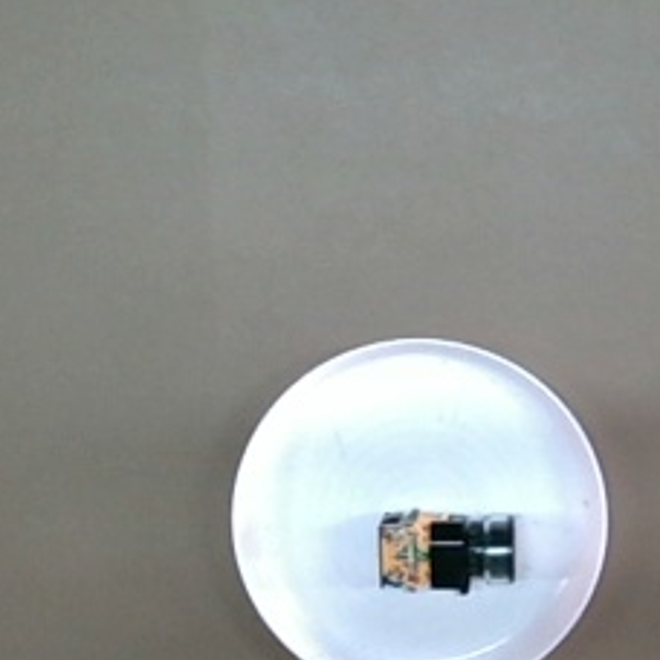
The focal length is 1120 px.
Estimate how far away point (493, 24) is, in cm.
52.5
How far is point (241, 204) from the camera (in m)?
0.539
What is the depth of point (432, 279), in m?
0.549
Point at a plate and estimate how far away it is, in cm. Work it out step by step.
Pixel: (415, 421)
Endpoints: (233, 519), (606, 519)
Span in the image = 606 - 233 = 373 px
Actual span ~ 18.6 cm
Depth = focal length * actual span / span in the image = 1120 * 18.6 / 373 = 55.8 cm
